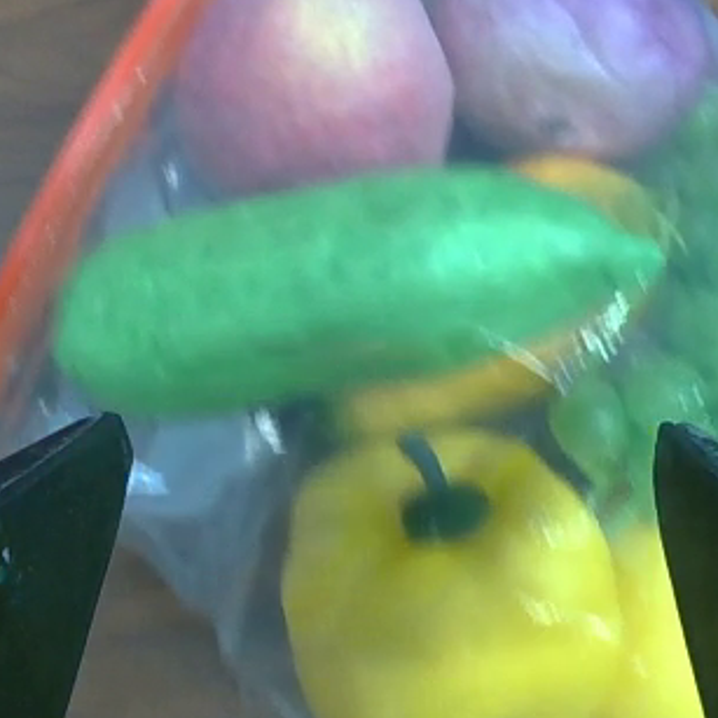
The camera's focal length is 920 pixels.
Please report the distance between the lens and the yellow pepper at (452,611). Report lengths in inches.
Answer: 7.1 inches from the camera.
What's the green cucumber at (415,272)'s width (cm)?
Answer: Just about 4.3 centimetres.
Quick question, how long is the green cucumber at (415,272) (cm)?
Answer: I'd guess 11.9 centimetres.
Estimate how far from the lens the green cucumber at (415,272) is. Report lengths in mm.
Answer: Depth: 180 millimetres.
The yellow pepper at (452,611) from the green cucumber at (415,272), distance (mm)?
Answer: That's roughly 67 millimetres.
